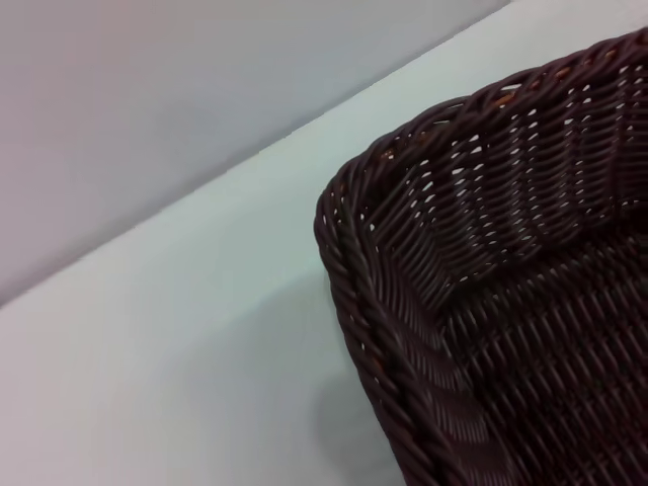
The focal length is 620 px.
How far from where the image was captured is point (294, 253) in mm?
378

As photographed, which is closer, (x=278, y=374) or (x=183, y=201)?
(x=278, y=374)

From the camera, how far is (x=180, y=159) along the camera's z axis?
405 mm

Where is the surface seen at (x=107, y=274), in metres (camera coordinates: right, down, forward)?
(-0.134, 0.019, 0.397)

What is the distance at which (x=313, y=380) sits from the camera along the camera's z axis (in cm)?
33.9

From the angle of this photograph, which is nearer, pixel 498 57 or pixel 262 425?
pixel 262 425

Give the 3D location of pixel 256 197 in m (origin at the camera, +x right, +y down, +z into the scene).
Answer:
(-0.039, -0.031, 0.399)

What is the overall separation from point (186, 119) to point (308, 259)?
0.115m

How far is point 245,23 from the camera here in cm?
35.1

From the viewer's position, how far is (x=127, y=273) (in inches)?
15.45

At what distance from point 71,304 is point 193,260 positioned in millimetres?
83

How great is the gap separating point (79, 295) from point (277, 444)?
0.166 m

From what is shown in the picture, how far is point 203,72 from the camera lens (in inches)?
14.26

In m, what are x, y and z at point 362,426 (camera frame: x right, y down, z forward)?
(0.024, 0.095, 0.323)

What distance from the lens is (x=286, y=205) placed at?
39.2cm

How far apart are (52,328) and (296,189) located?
0.175 metres

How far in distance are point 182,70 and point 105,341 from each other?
0.166 metres

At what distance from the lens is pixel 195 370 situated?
1.150 feet

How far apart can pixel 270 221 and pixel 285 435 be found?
133 mm

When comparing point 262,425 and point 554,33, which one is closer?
point 262,425

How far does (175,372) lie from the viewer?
0.352m
